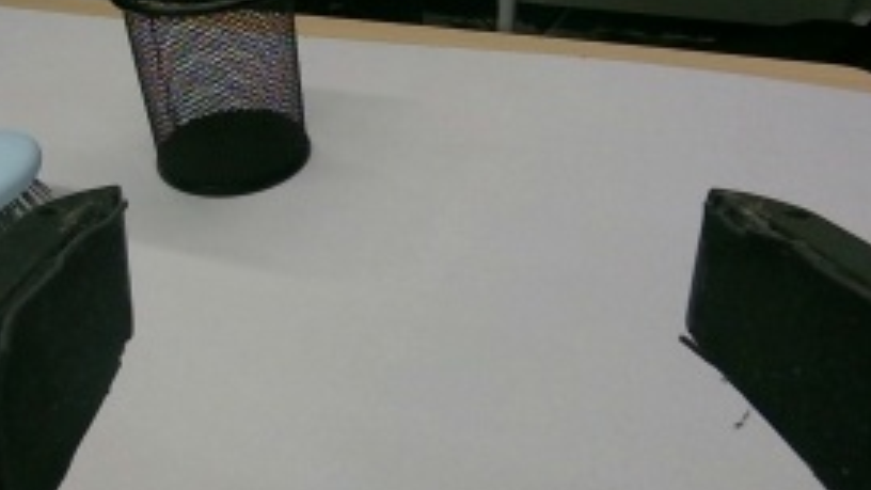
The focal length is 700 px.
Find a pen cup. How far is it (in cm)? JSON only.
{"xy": [206, 4], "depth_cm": 29.2}
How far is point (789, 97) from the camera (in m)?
0.41
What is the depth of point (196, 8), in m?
0.29
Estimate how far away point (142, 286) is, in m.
0.30
